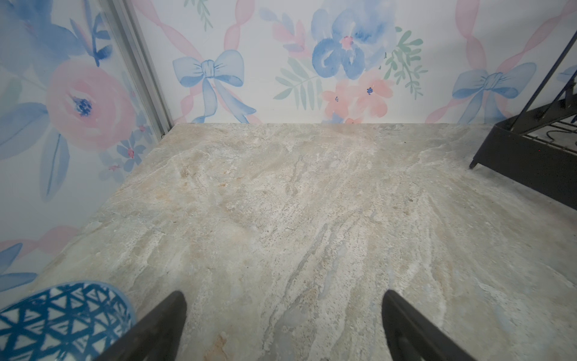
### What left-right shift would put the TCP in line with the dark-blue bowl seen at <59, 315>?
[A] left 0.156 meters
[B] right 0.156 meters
[A]

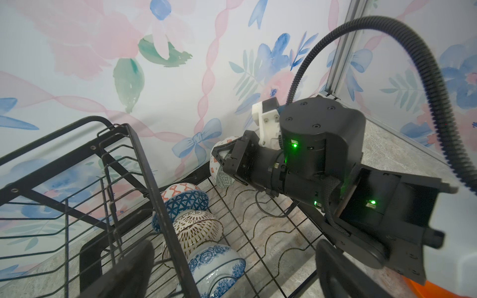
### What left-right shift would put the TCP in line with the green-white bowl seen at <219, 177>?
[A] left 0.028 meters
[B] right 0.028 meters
[A]

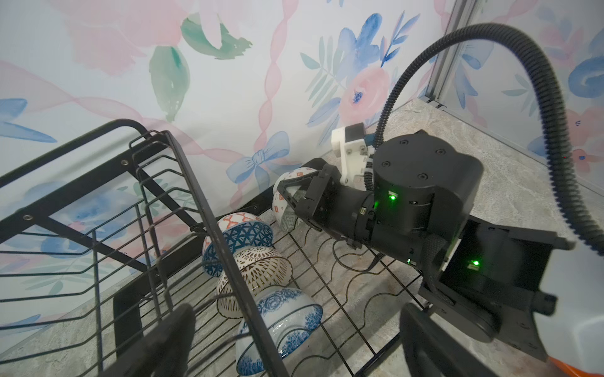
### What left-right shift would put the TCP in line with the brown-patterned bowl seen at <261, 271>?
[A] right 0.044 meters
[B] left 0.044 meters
[B]

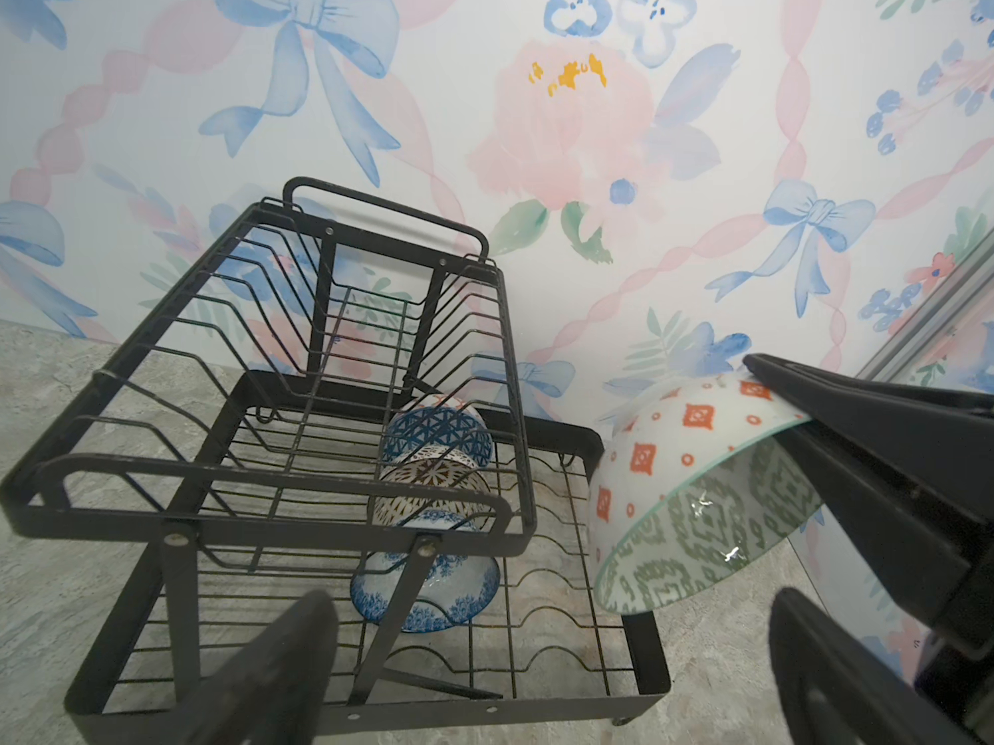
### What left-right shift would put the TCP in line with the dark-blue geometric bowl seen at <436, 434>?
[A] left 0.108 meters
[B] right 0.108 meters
[A]

